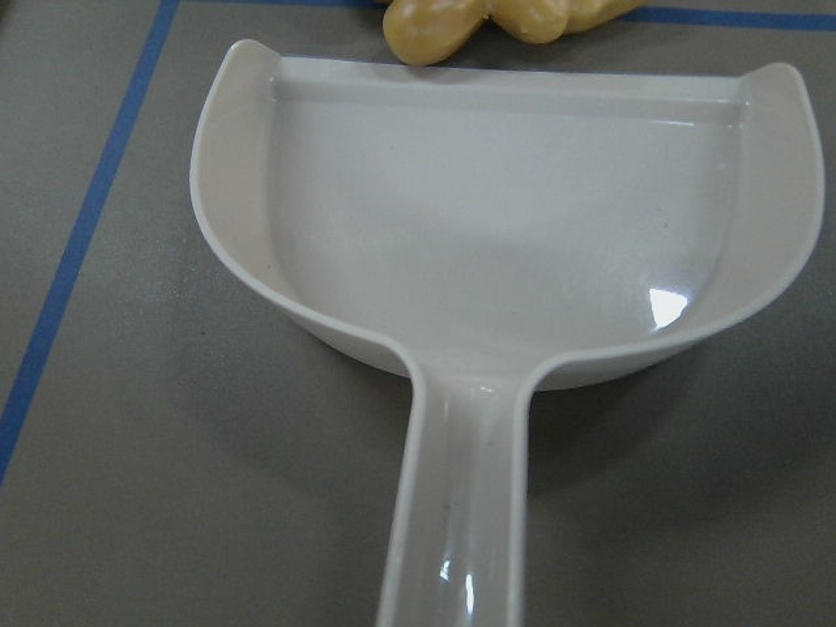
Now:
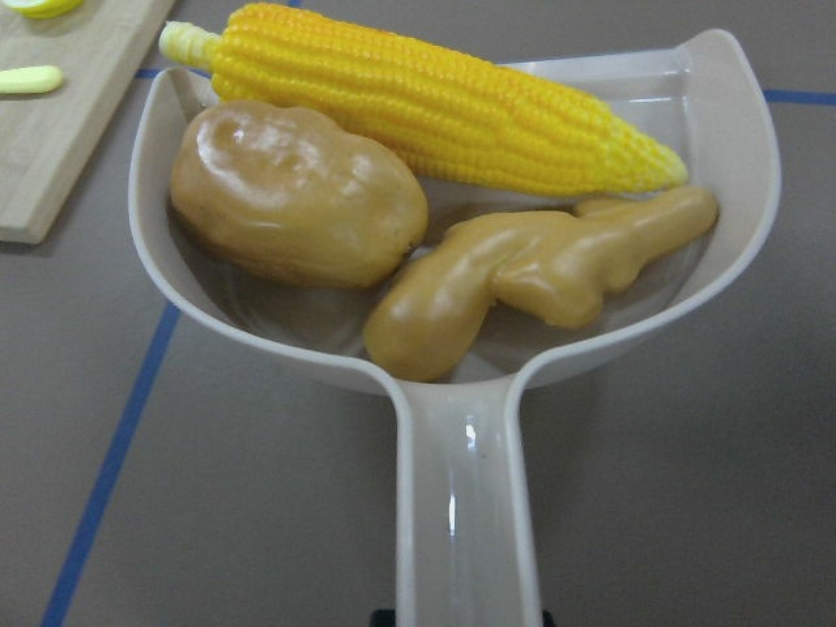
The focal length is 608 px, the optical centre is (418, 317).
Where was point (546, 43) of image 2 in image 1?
out of view
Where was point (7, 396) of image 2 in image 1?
out of view
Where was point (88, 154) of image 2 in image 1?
out of view
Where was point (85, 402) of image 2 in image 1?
out of view
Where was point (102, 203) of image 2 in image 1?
out of view
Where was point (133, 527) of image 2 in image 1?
out of view
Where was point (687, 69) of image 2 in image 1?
moved
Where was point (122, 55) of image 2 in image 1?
out of view
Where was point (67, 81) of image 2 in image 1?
out of view
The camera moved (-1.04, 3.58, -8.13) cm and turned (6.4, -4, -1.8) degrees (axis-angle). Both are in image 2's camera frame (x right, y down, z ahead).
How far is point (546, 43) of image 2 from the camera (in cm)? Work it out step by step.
Match in image 1: out of view, so can't triangulate
Depth ≈ 40.7 cm
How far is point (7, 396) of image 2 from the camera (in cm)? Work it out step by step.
Match in image 1: out of view, so can't triangulate
Depth ≈ 32.3 cm
